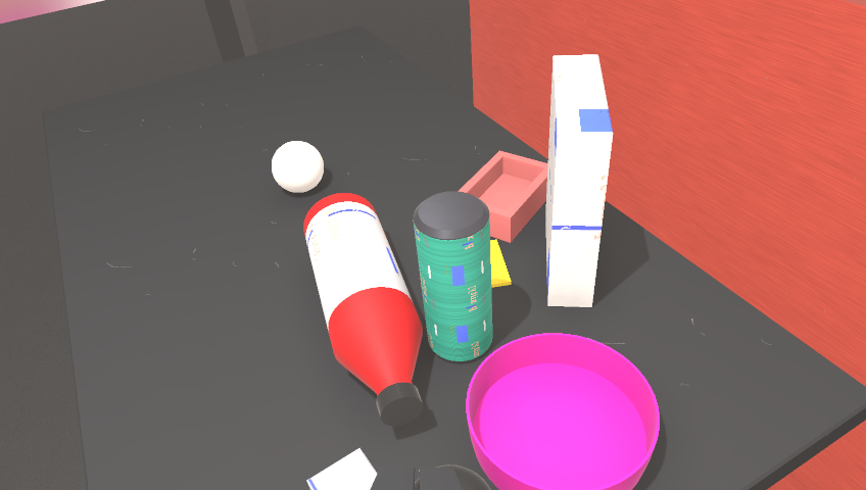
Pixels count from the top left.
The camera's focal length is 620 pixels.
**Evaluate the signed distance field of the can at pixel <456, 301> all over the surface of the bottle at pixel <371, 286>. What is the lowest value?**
0.5 centimetres

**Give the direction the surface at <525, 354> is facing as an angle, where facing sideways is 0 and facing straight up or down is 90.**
5 deg

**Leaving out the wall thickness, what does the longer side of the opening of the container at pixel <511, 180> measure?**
8.2 centimetres

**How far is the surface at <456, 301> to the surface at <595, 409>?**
12.7 centimetres

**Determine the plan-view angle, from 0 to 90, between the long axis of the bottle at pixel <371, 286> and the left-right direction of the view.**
73 deg

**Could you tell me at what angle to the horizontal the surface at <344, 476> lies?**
0 deg

